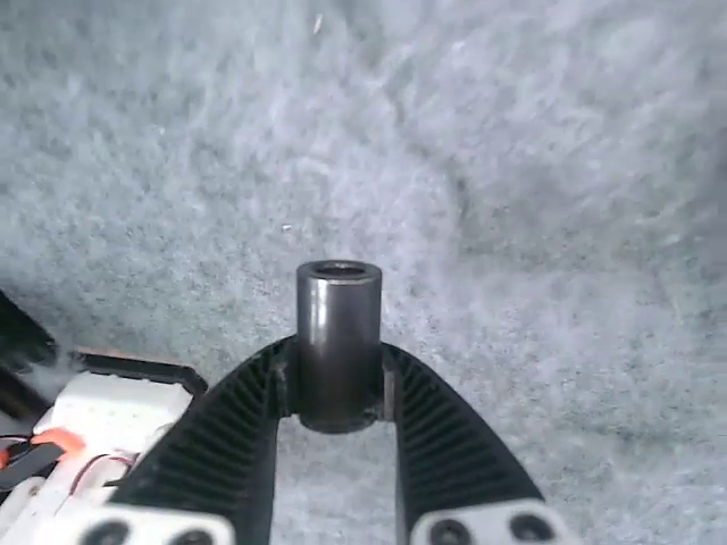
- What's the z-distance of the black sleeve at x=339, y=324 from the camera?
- Roughly 11.4 centimeters from the viewpoint.
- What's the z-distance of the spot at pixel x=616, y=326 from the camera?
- Roughly 17.4 centimeters from the viewpoint.
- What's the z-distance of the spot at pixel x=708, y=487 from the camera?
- Roughly 21.0 centimeters from the viewpoint.
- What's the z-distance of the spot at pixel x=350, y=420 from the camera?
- Roughly 11.8 centimeters from the viewpoint.
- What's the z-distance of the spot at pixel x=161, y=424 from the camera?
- Roughly 22.0 centimeters from the viewpoint.
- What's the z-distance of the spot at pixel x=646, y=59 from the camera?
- Roughly 12.6 centimeters from the viewpoint.
